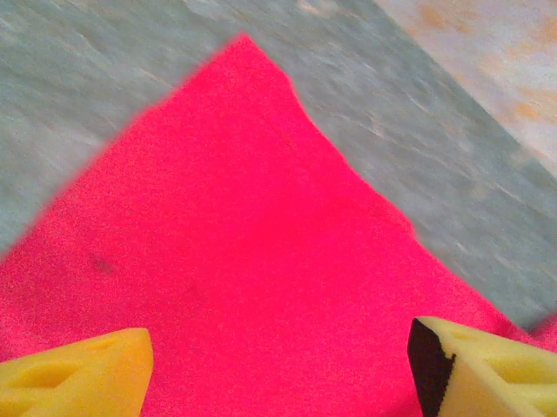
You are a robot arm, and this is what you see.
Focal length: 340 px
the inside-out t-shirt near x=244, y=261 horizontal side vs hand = left
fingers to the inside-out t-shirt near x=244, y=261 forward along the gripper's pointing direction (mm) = 131
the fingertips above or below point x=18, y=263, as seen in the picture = below
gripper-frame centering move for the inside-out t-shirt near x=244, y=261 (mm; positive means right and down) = -24, 66
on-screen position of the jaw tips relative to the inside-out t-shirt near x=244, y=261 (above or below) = below
